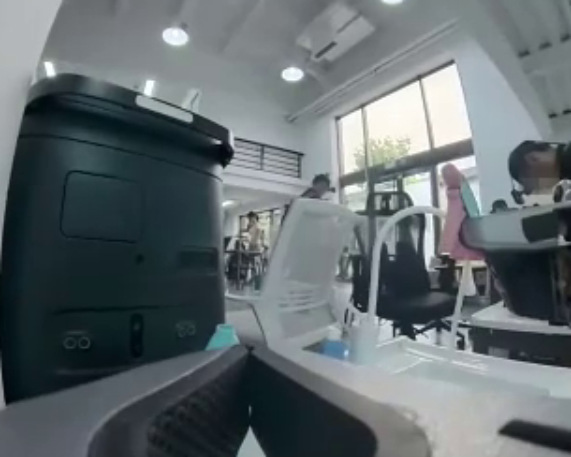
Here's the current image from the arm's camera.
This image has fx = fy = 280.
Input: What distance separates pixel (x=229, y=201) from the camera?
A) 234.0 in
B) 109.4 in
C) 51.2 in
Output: A)
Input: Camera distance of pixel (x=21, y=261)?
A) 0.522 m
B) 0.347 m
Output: B)
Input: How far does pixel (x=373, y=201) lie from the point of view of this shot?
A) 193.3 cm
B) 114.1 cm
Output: A)
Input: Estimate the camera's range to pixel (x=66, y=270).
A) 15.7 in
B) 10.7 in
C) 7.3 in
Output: A)
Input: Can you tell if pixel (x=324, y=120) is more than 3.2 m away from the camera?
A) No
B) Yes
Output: B)
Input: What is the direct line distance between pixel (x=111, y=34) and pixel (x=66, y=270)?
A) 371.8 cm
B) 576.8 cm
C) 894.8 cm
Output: B)
